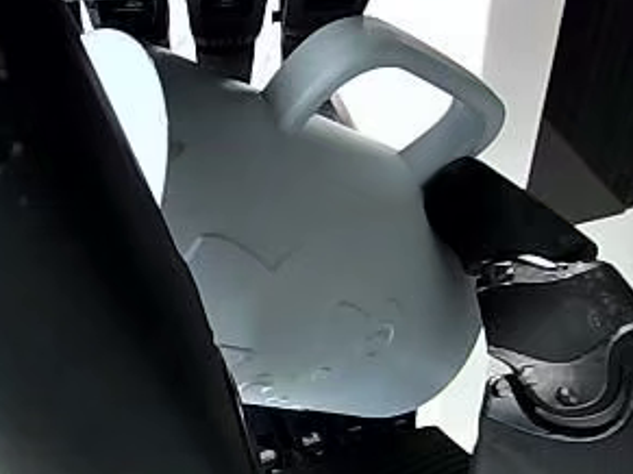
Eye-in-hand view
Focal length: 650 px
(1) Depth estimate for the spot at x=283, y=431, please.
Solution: Roughly 21.3 centimetres
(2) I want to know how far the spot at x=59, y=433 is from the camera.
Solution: Roughly 6.5 centimetres
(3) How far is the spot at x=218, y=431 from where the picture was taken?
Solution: Roughly 8.0 centimetres
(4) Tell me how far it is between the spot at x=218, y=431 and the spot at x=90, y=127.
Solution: Roughly 4.1 centimetres
